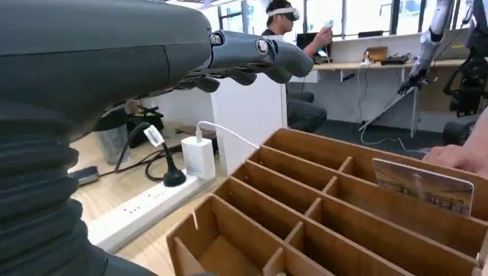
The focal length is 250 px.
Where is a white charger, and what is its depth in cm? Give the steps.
Location: (197, 157)
Endpoints: (196, 136), (201, 179)
Apparent span = √((201 − 196)² + (179 − 136)²) = 43 px
Real span ≈ 7.3 cm
Distance from the camera = focal length × real span ÷ apparent span = 250 × 7.3 ÷ 43 = 42.4 cm
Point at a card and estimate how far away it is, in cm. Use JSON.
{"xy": [423, 185], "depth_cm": 15.8}
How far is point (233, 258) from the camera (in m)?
0.244
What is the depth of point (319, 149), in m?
0.252
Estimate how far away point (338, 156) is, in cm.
23.6
